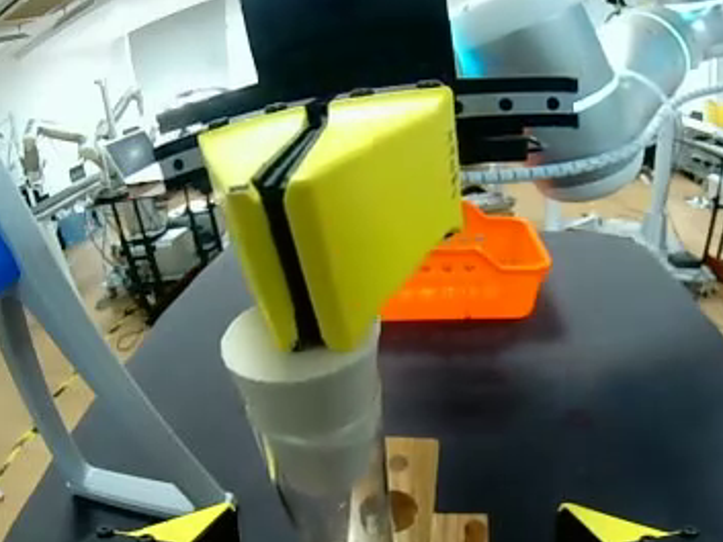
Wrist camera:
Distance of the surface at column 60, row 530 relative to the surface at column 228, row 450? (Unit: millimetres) 169mm
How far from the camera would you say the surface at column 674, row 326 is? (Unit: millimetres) 390mm
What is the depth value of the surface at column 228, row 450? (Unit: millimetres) 314mm
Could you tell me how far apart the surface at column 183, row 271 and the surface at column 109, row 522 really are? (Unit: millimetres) 2391mm
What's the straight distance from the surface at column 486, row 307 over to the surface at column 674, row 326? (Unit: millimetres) 223mm
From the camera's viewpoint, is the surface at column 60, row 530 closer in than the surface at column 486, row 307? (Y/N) Y
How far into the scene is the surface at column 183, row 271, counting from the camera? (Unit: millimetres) 2470mm
